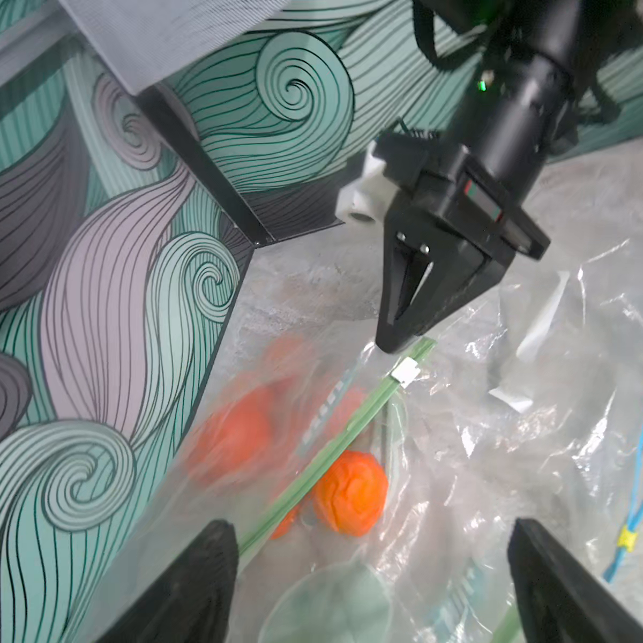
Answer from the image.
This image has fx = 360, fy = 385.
1. Along the line the hand is pointing, how far ahead of the fingertips does the orange at <349, 493> lie? [metres] Just the number.
0.171
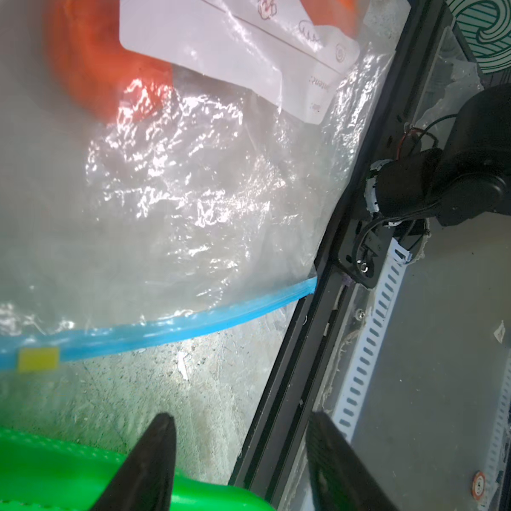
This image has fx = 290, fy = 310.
2. Along the line the hand is pointing, how far ahead of the fingertips does the blue zip strip at <146, 329> lie? [metres] Just the number.
0.104
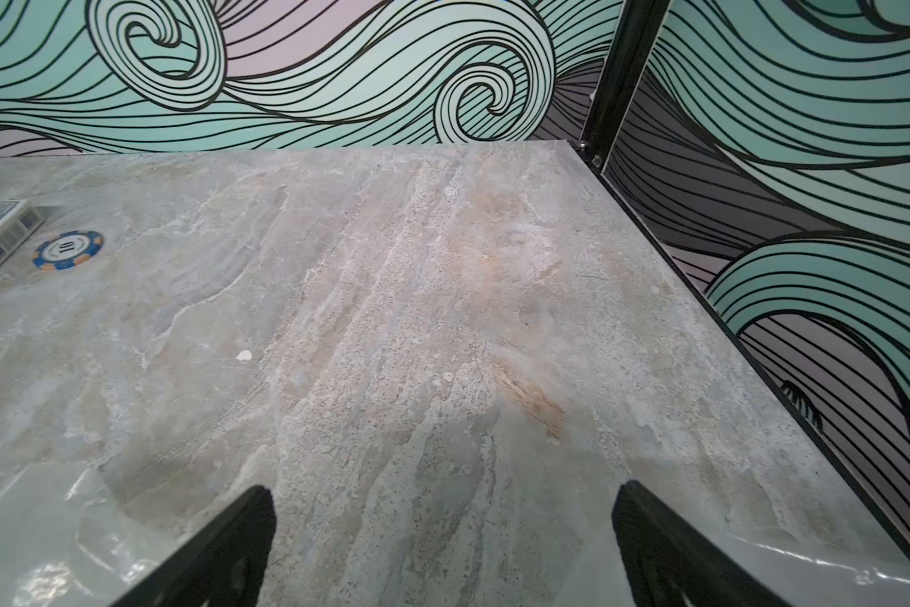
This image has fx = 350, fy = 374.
3. Along the line the hand is pointing, how far ahead of the fingertips does the poker chip at <68, 250> lie? [metres] Just the number.
0.173
